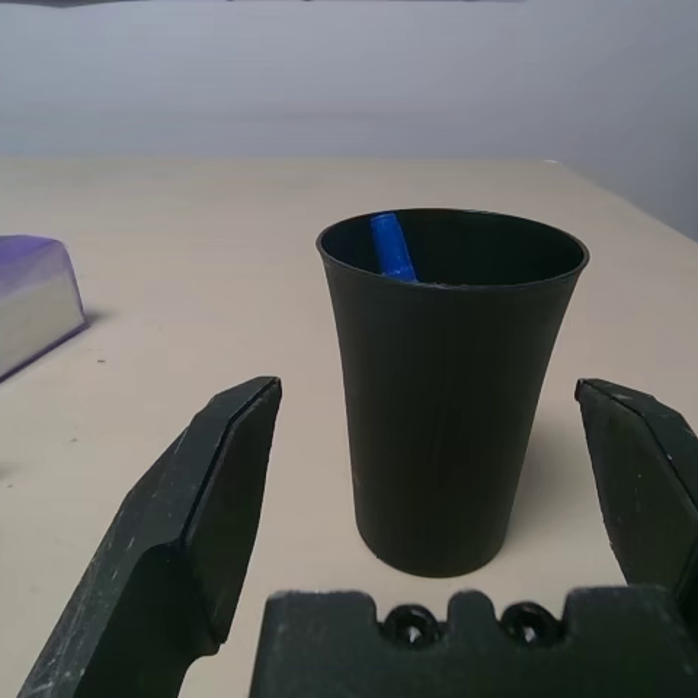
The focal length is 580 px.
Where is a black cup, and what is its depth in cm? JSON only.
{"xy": [445, 352], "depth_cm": 15.6}
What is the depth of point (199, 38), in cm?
118.9
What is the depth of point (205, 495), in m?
0.085
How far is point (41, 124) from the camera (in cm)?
127.2
